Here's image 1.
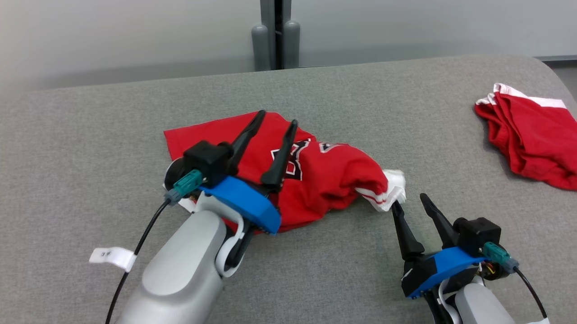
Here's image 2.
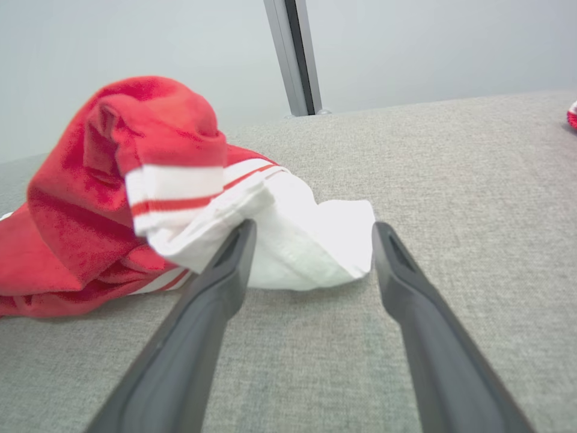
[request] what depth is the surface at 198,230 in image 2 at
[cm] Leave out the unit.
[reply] 10.1
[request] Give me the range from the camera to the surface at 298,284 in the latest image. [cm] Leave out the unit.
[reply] 13.9
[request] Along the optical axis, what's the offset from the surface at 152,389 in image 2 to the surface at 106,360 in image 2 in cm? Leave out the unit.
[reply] 9.8
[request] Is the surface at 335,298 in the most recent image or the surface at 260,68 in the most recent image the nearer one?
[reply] surface at 335,298 in the most recent image
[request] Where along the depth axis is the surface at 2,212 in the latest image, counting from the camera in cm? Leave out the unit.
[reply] 32.2
